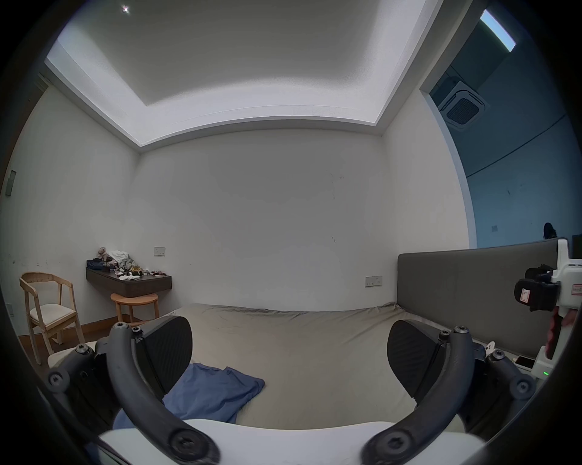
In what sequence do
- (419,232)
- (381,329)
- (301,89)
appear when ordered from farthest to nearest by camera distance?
(301,89) → (419,232) → (381,329)

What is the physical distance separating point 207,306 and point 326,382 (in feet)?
4.189

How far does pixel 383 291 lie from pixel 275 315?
102.3 cm

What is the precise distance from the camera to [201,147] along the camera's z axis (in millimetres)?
1656

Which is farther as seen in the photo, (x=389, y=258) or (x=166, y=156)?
(x=166, y=156)

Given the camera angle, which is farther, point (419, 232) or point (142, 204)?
point (142, 204)

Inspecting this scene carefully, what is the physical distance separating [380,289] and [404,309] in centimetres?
30.5

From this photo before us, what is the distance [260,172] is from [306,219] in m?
0.640

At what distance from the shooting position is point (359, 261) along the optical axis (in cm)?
148.0

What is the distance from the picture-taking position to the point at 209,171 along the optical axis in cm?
161.2

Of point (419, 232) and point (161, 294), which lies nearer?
point (419, 232)

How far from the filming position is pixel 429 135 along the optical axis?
901 mm

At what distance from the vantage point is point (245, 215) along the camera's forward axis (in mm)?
1545

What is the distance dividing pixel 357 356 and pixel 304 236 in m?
1.046

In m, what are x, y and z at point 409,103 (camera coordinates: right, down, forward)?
(1.068, -1.171, 1.010)

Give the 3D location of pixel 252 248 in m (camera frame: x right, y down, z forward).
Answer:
(-0.348, 0.131, 1.506)

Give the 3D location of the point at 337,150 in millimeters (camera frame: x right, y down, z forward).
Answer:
(477, -871, 1624)

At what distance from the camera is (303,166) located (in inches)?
63.06

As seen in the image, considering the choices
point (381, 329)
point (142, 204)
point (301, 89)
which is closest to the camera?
point (381, 329)

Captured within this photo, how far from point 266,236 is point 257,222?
152mm

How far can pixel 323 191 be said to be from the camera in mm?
1567

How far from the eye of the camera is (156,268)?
4.885 feet

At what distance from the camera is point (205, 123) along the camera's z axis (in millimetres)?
1629
